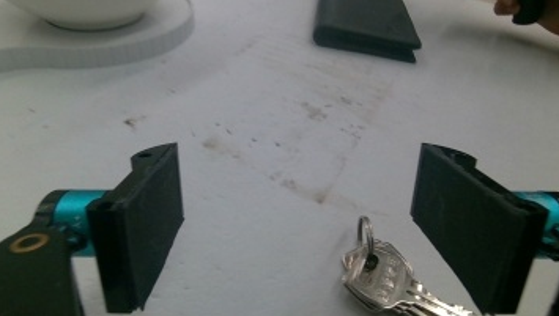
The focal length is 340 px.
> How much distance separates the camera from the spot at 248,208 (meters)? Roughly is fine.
Close to 0.16 meters.
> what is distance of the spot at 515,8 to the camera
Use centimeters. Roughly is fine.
35 centimeters or so.
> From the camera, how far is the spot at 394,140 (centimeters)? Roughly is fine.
I'd estimate 22 centimeters.
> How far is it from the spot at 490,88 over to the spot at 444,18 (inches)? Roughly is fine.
Straight line: 6 inches.
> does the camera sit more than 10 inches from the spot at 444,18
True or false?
True
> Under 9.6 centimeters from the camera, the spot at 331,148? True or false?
False
